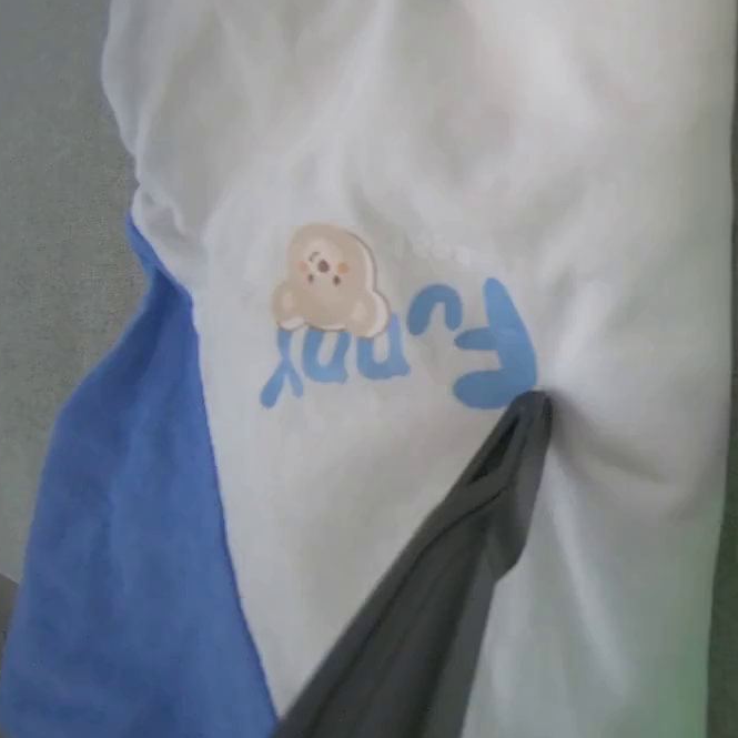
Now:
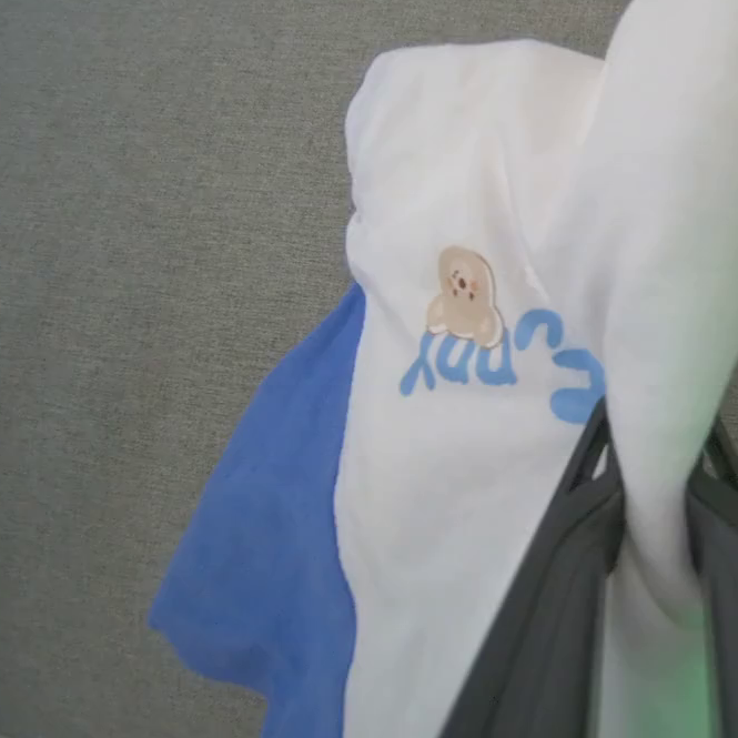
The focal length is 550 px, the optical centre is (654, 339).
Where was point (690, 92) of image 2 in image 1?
moved
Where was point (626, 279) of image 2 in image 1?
moved
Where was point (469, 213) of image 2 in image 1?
moved
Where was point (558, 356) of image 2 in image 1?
moved
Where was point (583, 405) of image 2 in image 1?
moved
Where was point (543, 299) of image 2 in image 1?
moved
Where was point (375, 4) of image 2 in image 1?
out of view
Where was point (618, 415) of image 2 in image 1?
moved
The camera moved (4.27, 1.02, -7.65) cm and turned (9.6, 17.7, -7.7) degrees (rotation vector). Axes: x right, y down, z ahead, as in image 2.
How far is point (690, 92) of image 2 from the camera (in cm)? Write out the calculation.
Same point in image 1: it moved, so can't triangulate
Estimated depth ≈ 7.3 cm
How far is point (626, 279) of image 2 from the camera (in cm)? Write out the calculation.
Same point in image 1: it moved, so can't triangulate
Estimated depth ≈ 7.4 cm
